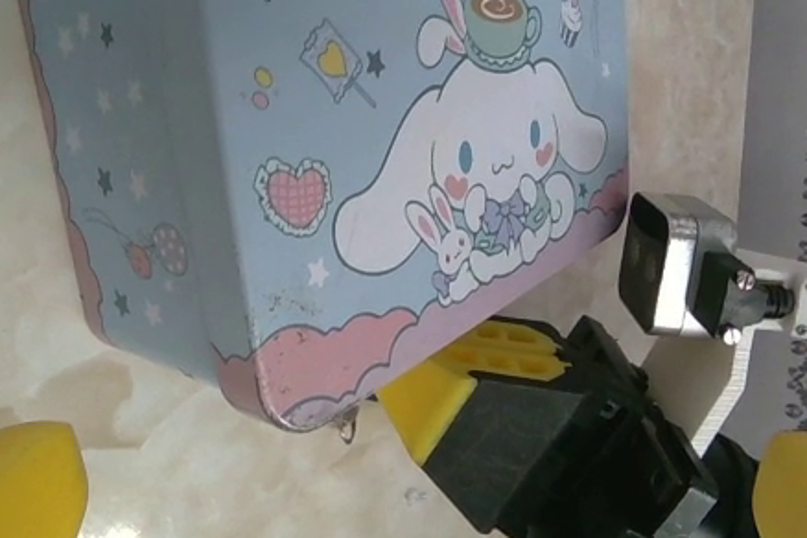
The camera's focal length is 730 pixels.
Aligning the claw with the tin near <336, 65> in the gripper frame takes 17mm left and 32mm up.
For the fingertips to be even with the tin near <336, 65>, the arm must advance 75mm.
